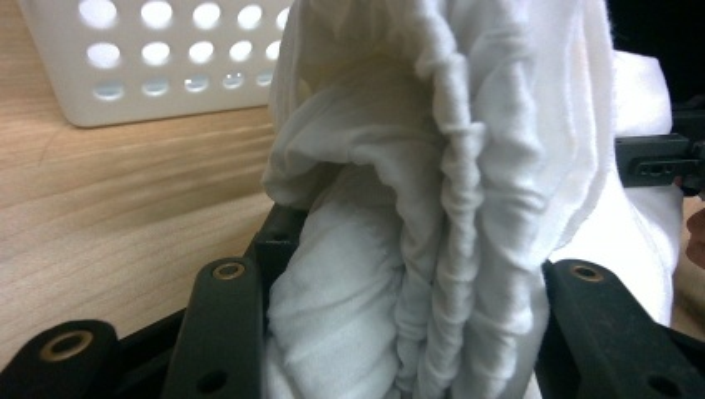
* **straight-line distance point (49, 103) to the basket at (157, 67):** 5 cm
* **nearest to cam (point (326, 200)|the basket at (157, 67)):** point (326, 200)
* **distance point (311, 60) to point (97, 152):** 10 cm
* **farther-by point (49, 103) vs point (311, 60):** 6 cm
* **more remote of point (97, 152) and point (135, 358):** point (97, 152)
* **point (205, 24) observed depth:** 12 cm
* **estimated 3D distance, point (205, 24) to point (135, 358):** 10 cm
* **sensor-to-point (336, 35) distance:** 7 cm
